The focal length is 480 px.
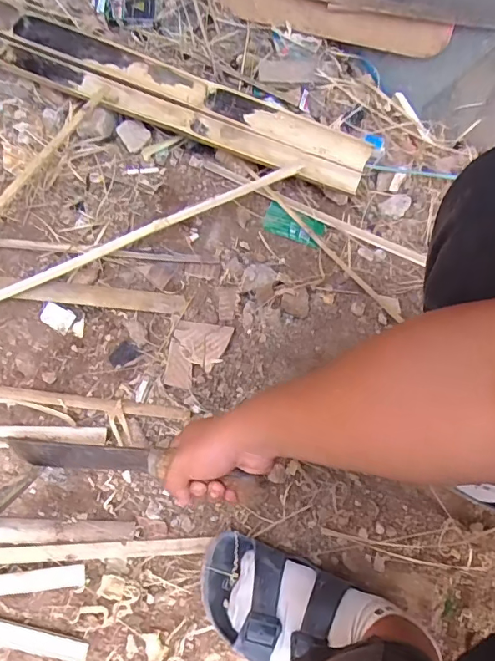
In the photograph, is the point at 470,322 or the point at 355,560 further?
the point at 355,560

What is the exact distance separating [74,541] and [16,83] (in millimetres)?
780

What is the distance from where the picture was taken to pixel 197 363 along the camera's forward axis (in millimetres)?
669

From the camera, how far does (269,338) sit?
68.8 cm

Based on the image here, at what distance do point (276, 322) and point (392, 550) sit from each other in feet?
1.107

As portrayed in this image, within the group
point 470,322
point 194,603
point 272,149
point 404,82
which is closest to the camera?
point 470,322

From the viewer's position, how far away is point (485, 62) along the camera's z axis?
2.749 feet

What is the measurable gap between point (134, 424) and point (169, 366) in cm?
9.1

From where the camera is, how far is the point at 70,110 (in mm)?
818

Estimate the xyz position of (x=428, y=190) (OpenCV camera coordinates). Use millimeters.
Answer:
(314, -243, 831)

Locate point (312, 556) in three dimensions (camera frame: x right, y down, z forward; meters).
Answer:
(0.081, 0.281, 0.586)

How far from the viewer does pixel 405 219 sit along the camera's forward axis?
2.651ft

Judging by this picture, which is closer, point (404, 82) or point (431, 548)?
point (431, 548)

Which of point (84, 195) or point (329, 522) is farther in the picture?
point (84, 195)

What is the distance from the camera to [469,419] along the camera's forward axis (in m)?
0.274

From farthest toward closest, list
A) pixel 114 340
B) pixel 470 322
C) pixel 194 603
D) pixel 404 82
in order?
pixel 404 82, pixel 114 340, pixel 194 603, pixel 470 322

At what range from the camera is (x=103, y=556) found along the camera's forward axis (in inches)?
22.02

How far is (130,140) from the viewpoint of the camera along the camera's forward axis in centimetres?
83.3

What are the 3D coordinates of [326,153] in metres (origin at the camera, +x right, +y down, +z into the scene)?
(0.131, -0.293, 0.795)

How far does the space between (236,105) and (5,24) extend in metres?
0.448

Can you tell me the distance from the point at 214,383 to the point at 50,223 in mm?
379

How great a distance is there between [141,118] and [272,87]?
0.789ft

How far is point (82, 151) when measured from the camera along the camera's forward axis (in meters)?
0.812
